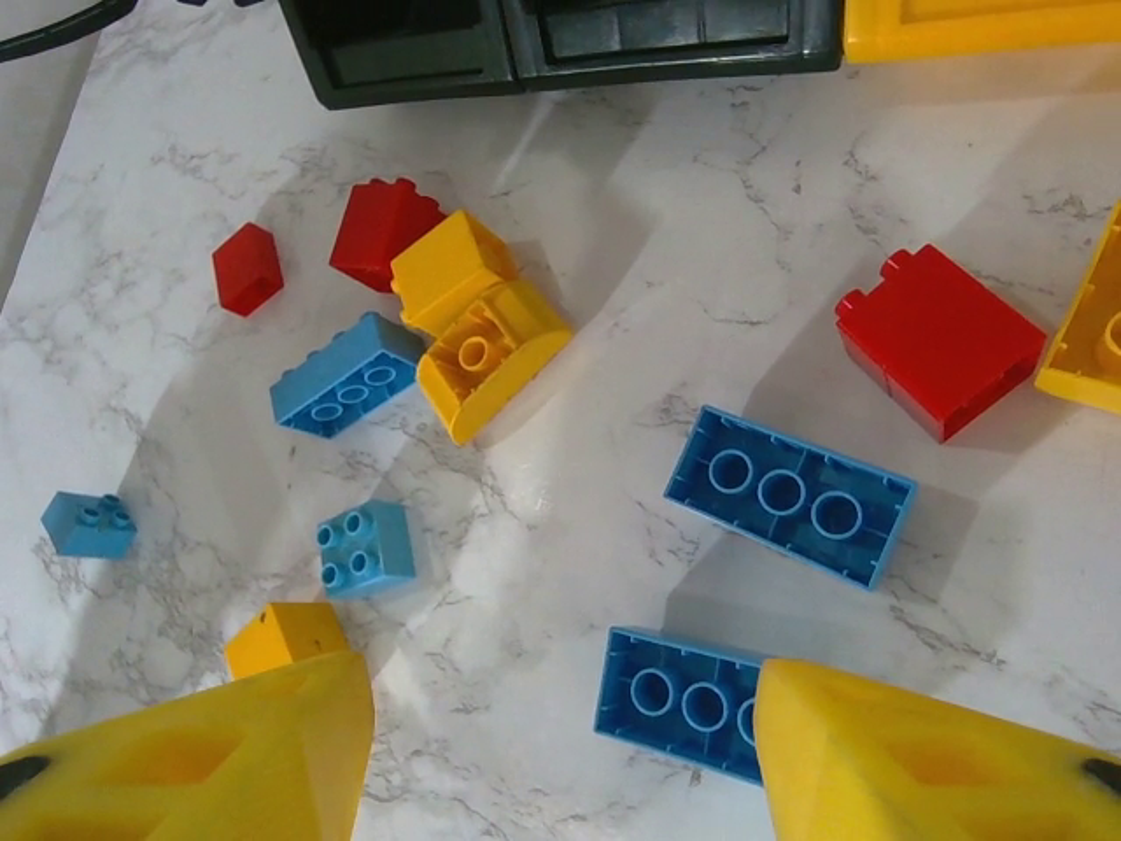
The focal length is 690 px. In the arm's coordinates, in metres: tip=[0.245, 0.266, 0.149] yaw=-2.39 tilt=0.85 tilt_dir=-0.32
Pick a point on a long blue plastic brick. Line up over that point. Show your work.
Long blue plastic brick: at (692, 703)
Where the gripper would land: (782, 662)
Error right in the picture: about -0.022 m
Error up in the picture: about -0.011 m
Picture right, in the arm's axes = (cos(yaw), sin(yaw)) = (cos(-2.39), sin(-2.39)) = (-0.731, -0.683)
Picture up, in the arm's axes = (-sin(yaw), cos(yaw)) = (0.683, -0.731)
Move = error right * picture right + error up * picture up = -0.022 * (-0.731, -0.683) + (-0.011) * (0.683, -0.731) = (0.009, 0.023) m
Target = tip + move = (0.245, 0.266) + (0.009, 0.023) = (0.254, 0.289) m
Length of the move = sqrt(0.009^2 + 0.023^2) = 0.025 m
Lined up before moving (within 0.02 m)? 0.025 >= 0.02, so no
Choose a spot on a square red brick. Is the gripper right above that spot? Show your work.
Square red brick: at (937, 339)
Where the gripper would land: (782, 662)
Error right in the picture: about 0.053 m
Error up in the picture: about 0.082 m
Picture right, in the arm's axes = (cos(yaw), sin(yaw)) = (cos(-2.39), sin(-2.39)) = (-0.731, -0.683)
Picture up, in the arm's axes = (-sin(yaw), cos(yaw)) = (0.683, -0.731)
Move = error right * picture right + error up * picture up = 0.053 * (-0.731, -0.683) + 0.082 * (0.683, -0.731) = (0.017, -0.096) m
Target = tip + move = (0.245, 0.266) + (0.017, -0.096) = (0.262, 0.170) m
Length of the move = sqrt(0.017^2 + (-0.096)^2) = 0.097 m
Lined up (within 0.02 m)? 0.097 >= 0.02, so no
